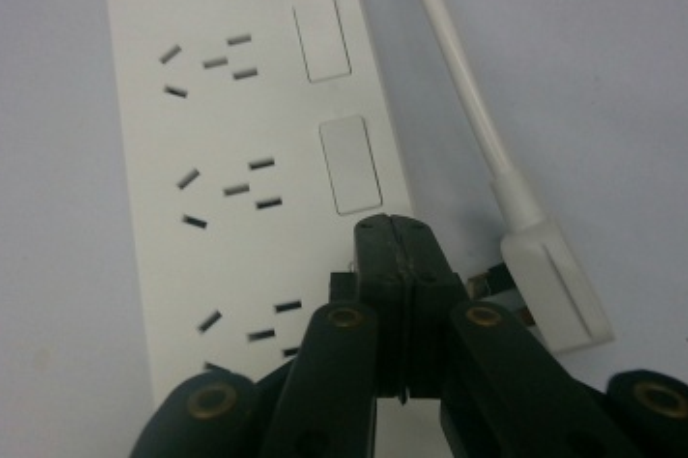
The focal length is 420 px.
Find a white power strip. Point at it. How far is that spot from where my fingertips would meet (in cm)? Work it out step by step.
Where the fingertips would meet: at (384, 250), depth ≈ 11.2 cm
White power strip: at (261, 147), depth ≈ 13.0 cm
Forward = object depth − fingertip depth = 13.0 − 11.2 = 1.8 cm
Right of the fingertips ≈ -3.6 cm
Down from the fingertips ≈ -3.1 cm
Total distance = √(forward² + right² + down²) = √(1.8² + (-3.6)² + (-3.1)²) = 5.1 cm
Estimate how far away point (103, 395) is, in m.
0.142
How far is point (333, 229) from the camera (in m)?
0.123
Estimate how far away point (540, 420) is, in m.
0.050
